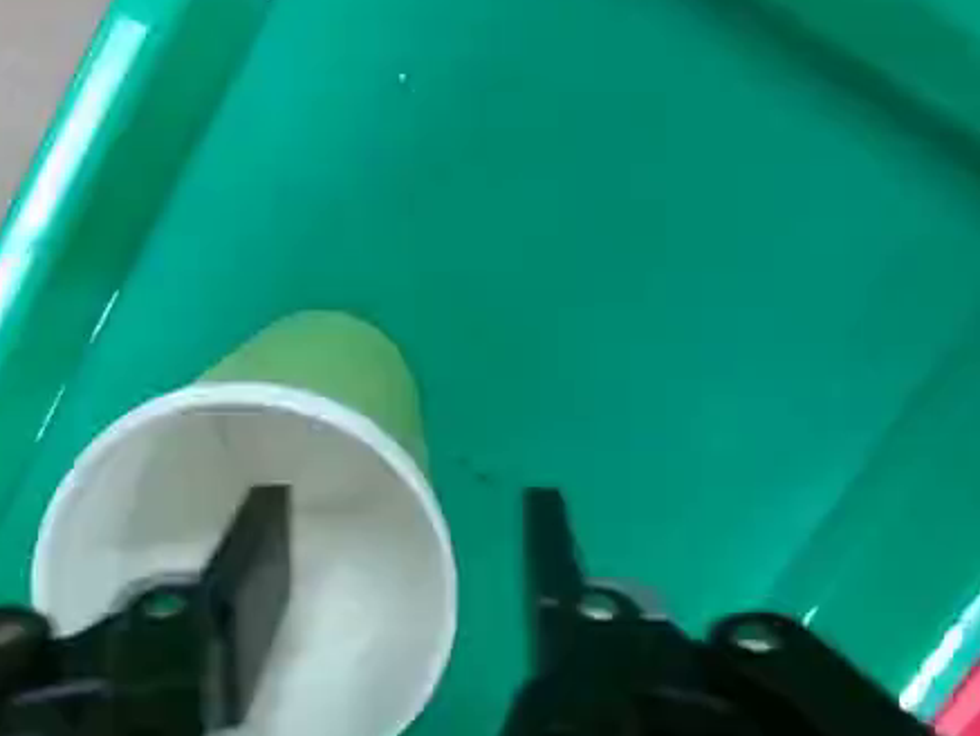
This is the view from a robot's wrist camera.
The green cup located at <357, 595> right of the gripper?
a) Yes b) No
b) No

What forward advance puts the fingertips level with the green cup located at <357, 595>?
8 mm

Along the gripper frame's vertical axis, how far is the green cup located at <357, 595> from where the gripper points?
down 17 mm

